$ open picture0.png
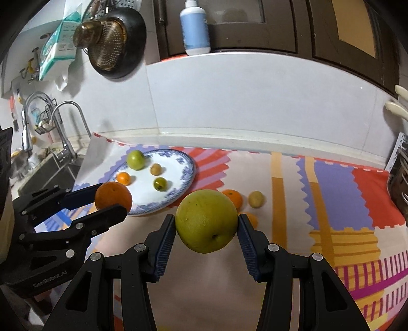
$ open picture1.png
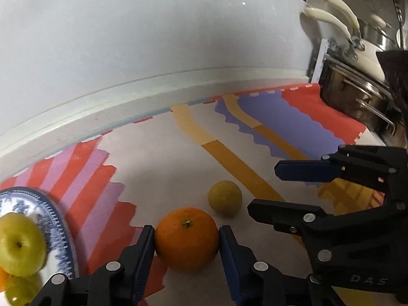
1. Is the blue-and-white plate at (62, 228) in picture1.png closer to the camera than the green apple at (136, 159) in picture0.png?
Yes
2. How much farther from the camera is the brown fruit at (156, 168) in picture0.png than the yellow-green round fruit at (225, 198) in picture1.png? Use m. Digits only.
0.191
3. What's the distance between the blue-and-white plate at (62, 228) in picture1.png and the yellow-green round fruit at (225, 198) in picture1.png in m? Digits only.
0.129
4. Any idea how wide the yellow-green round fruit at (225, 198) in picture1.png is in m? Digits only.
0.030
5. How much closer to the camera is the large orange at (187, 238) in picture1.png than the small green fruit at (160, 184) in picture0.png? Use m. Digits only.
0.190
